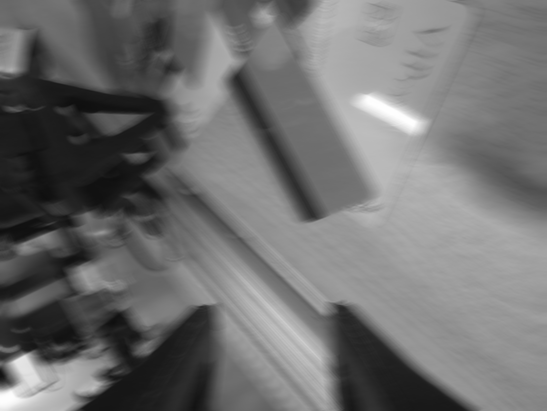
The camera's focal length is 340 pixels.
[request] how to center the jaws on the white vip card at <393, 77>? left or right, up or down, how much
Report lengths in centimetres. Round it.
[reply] 4 centimetres to the right, 6 centimetres up.
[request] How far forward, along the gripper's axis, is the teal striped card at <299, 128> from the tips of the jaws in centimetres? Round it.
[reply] ~8 centimetres.
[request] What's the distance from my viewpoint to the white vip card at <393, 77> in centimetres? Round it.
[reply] ~11 centimetres.
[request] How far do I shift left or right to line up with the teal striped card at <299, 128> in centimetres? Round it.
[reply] 1 centimetre to the right.
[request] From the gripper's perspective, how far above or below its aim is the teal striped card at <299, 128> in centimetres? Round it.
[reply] 4 centimetres up.
